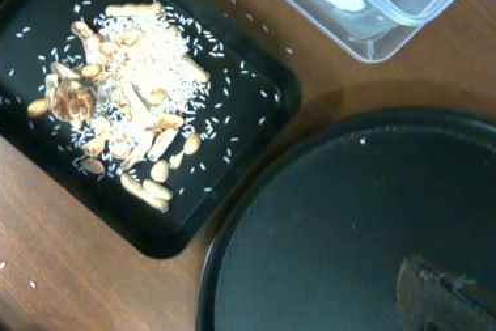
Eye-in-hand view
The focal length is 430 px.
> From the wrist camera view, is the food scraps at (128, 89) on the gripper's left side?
yes
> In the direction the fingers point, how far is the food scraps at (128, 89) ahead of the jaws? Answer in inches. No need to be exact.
11 inches
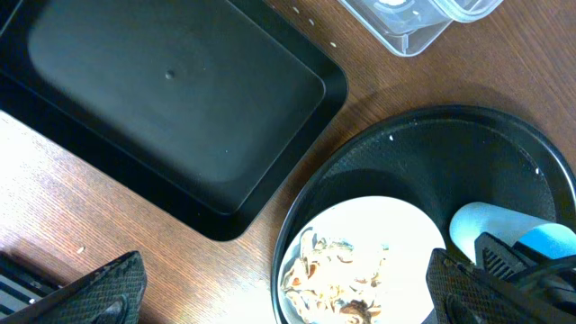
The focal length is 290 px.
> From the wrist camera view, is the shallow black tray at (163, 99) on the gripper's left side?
yes
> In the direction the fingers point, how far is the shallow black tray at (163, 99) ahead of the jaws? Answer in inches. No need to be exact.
8 inches
